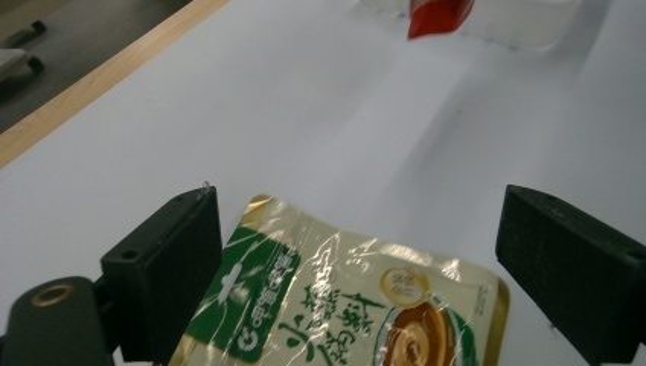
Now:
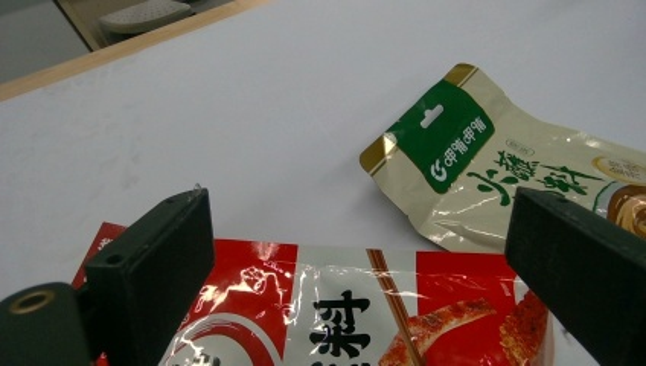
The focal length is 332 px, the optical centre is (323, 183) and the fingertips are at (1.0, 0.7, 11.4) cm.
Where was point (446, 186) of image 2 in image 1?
[258, 352]
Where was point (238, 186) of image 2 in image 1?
out of view
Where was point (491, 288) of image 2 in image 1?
out of view
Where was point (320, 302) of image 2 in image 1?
out of view
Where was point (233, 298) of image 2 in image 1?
out of view
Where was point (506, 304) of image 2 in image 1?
out of view
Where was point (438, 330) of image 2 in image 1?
out of view
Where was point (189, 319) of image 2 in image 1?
out of view
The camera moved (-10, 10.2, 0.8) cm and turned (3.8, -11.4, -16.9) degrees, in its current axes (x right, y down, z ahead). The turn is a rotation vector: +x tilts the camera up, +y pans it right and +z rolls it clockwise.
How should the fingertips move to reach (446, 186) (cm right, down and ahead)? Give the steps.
Same point in image 1: (258, 352)
Lens distortion: small
With the camera's turn undone = (258, 352) rotated by (-3.8, 11.4, 16.9) degrees = (274, 357)
Shift in x = 274 - 446 = -172 px
Pixels from centre = 274 - 323 = -49 px
Depth = (focal length * move right - pixels from centre * move ahead) / shift = (332 * (-10) - (-49) * 0.8) / (-172) = (-3320 - (-39.2)) / (-172) = -3280.8 / (-172) = 19.1 cm
Right of the camera = (x - centre x) * depth / focal length = (446 - 323) * 19.1 / 332 = 7.1 cm
Down from the camera = (y - centre y) * depth / focal length = (186 - 183) * 19.1 / 332 = 0.2 cm
Offset = (right, down, depth) - fingertips = (7.1, 0.2, 19.1) - (1.0, 0.7, 11.4) = (6.1, -0.5, 7.7) cm
Would the fingertips close on that exact spot? no
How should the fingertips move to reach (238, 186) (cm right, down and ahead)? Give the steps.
Same point in image 1: out of view, so can't triangulate
Estimated depth ~ 21.4 cm
Right of the camera = (x - centre x) * depth / focal length = (238 - 323) * 21.4 / 332 = -5.5 cm
Down from the camera = (y - centre y) * depth / focal length = (186 - 183) * 21.4 / 332 = 0.2 cm
Offset = (right, down, depth) - fingertips = (-5.5, 0.2, 21.4) - (1.0, 0.7, 11.4) = (-6.5, -0.5, 10.0) cm
Would the fingertips close on that exact spot? no
